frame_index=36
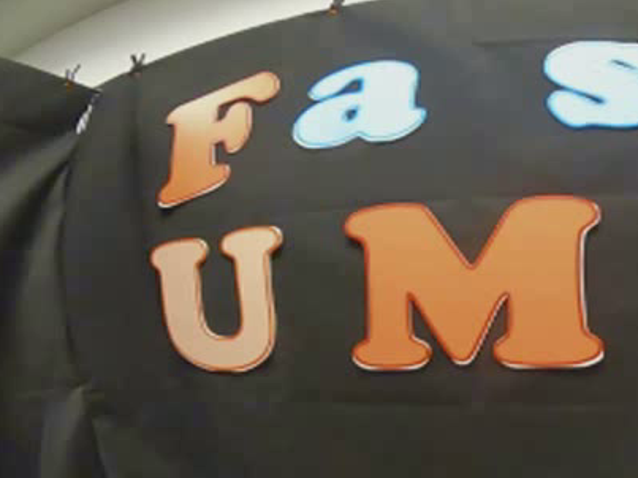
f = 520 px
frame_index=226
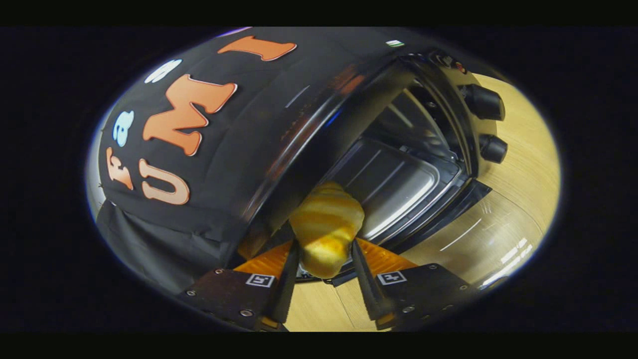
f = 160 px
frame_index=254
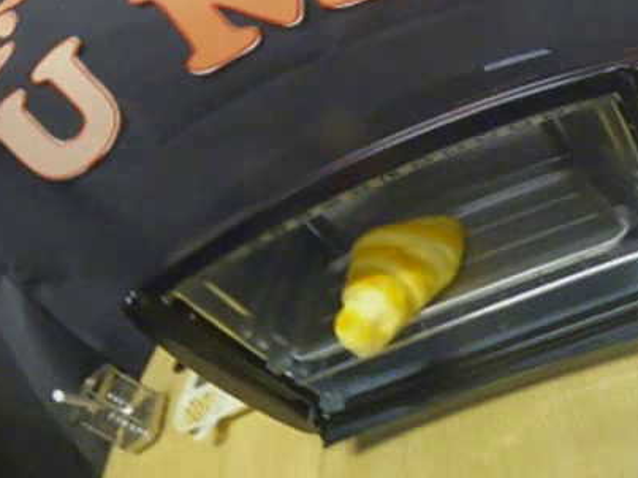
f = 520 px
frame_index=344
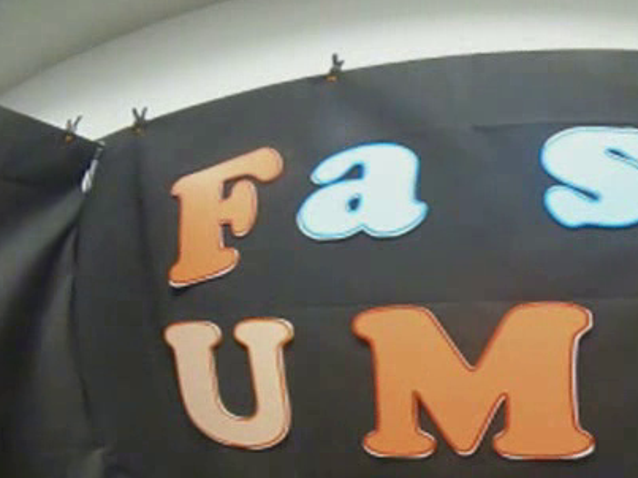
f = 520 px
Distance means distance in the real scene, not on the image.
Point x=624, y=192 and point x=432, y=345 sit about 17.1 inches from each other.
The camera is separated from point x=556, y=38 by 54.8 inches.
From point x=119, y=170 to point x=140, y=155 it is 2.5 inches.
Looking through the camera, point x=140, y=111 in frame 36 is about 46.1 inches away.
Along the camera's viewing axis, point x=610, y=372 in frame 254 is 10.9 inches out.
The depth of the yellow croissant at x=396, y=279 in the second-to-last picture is 12.5 inches.
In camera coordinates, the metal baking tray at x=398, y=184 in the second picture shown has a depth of 7.6 inches.
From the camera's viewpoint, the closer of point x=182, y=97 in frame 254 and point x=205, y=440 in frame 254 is point x=205, y=440 in frame 254.
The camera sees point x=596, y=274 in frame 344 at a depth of 28.8 inches.
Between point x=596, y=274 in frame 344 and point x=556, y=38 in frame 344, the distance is 41.7 inches.
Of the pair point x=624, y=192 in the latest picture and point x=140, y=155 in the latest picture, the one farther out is point x=140, y=155 in the latest picture.
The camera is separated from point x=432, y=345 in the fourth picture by 32.1 inches.
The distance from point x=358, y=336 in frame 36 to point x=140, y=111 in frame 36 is 32.4 inches.
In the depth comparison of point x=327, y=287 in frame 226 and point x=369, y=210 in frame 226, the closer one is point x=369, y=210 in frame 226.
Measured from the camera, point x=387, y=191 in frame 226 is 8.0 inches away.
